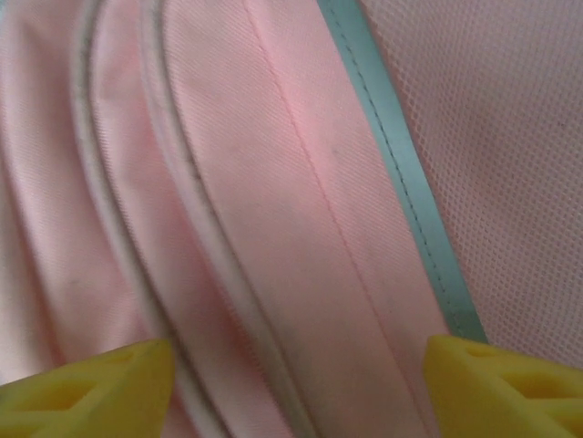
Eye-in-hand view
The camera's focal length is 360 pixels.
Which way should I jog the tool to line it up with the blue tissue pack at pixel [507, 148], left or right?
I can't tell, because I don't see any blue tissue pack.
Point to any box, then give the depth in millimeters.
I can't spot any box.
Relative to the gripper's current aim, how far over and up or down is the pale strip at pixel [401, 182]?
Go 29 mm to the right and 39 mm up.
